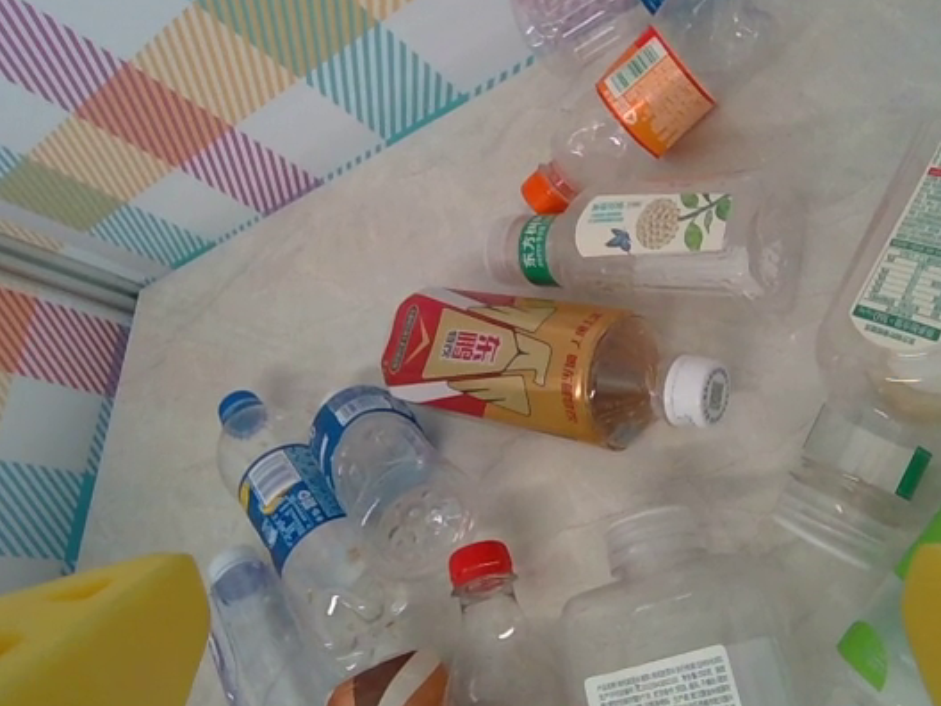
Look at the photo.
Can you tell me whether the bottle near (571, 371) or the white cap near (697, 385) is smaller in real life?
=> white cap
If the robot picked up the white cap near (697, 385) and carried it over to the white printed label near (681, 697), would it move up or down in the image?
=> down
the move from the bottle near (571, 371) to the white printed label near (681, 697) in camera left/right, up/down, forward/back? Report lengths in m.
=> 0.036 to the right, 0.111 down, 0.060 back
